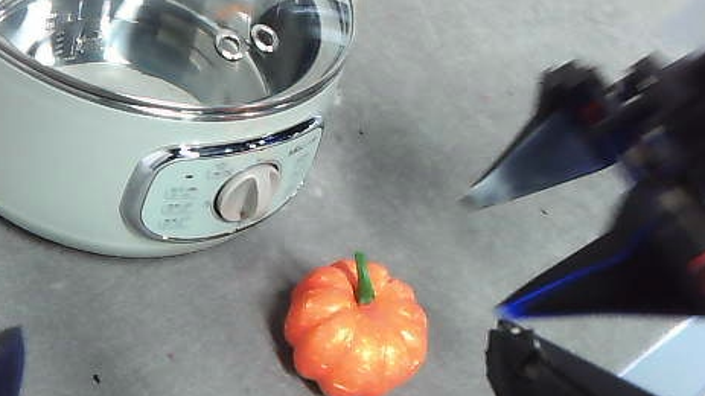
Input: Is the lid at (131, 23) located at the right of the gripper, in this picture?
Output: no
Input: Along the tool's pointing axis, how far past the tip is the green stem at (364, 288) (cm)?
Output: 24.2 centimetres
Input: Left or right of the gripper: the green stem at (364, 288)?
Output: right
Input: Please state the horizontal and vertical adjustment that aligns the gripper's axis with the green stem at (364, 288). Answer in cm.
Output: right: 6.1 centimetres / down: 11.2 centimetres
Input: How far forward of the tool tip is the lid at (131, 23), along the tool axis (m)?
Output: 0.387 metres
